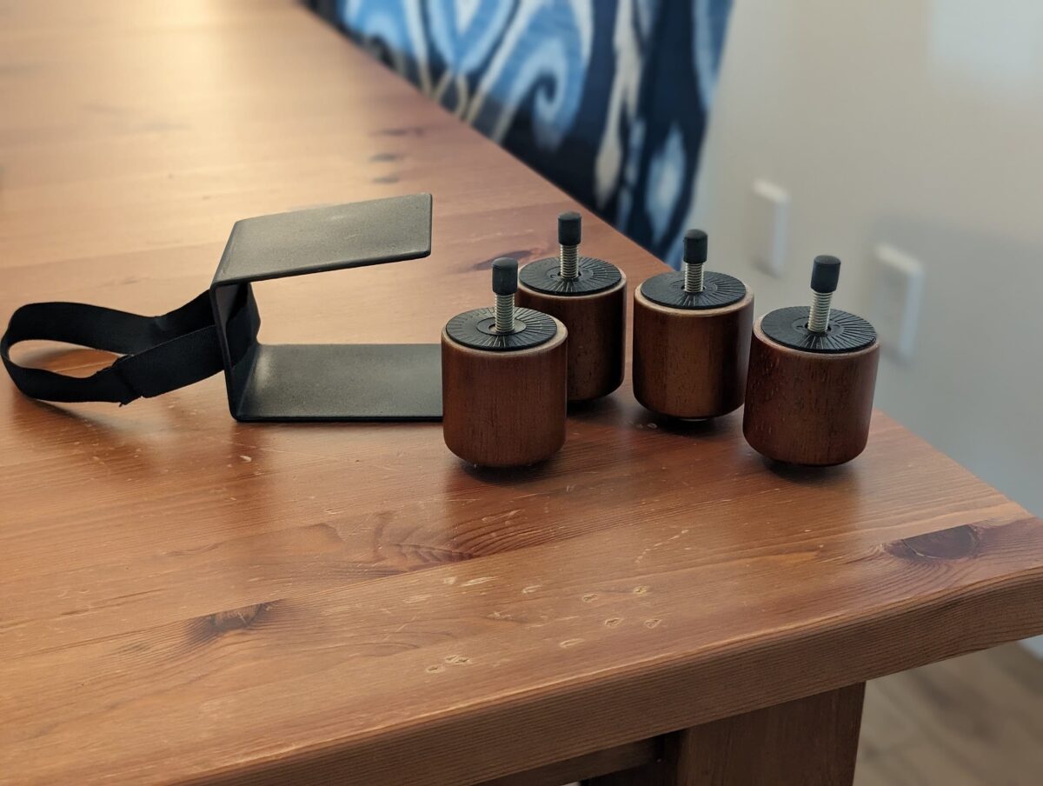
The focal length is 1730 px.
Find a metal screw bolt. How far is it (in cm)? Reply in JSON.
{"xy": [822, 291], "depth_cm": 76.8}
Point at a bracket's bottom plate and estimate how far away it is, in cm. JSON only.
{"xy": [343, 383], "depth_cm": 89.1}
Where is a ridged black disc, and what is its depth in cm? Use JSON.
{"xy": [494, 342], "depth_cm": 78.4}
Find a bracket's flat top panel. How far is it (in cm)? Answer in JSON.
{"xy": [327, 238], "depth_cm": 83.9}
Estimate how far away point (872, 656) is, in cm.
72.4
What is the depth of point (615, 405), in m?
0.867
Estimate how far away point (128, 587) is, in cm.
74.3
